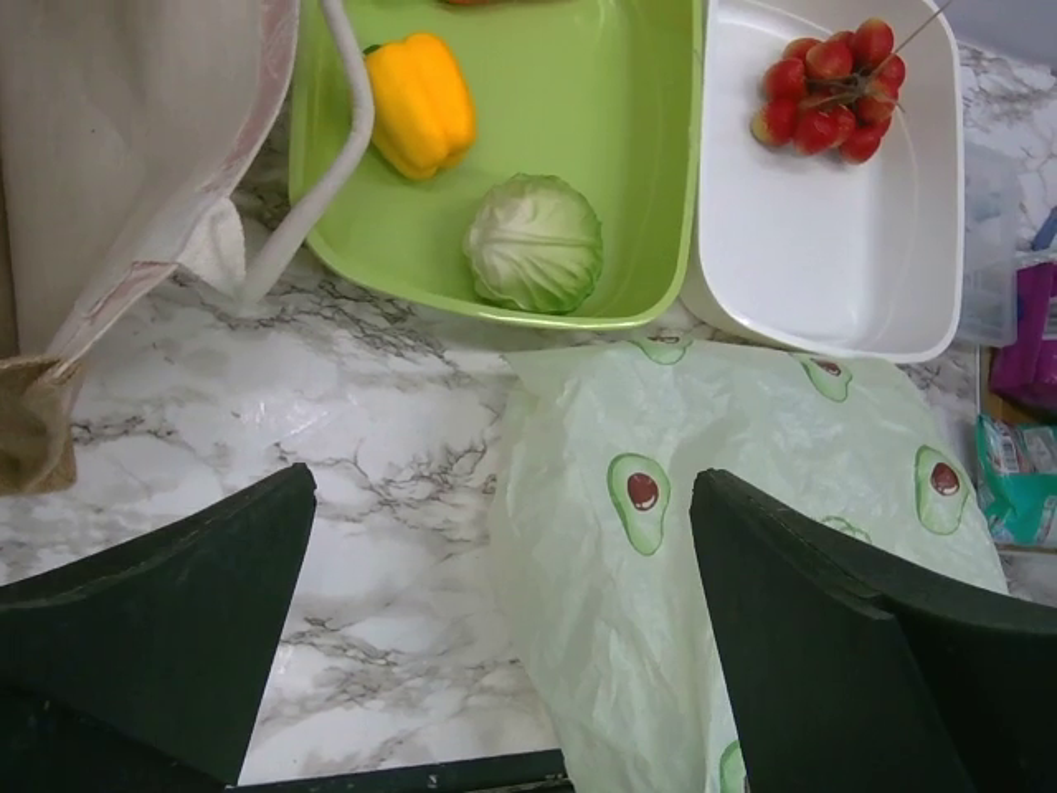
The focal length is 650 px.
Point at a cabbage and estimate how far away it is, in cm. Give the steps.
Position in the image: (534, 238)
Endpoints: (464, 239), (601, 248)
Size in the image = sqrt((601 - 464)^2 + (248 - 239)^2) = 137 px
Actual size ≈ 9.5 cm
Depth = focal length * actual size / size in the image = 650 * 9.5 / 137 = 45.1 cm
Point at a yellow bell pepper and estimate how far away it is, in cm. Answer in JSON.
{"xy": [423, 106], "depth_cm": 42.8}
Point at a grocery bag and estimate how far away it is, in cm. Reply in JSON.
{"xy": [611, 428], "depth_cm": 37.9}
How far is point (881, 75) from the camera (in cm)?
57.3
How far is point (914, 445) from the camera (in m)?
0.421
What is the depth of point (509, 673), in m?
0.479
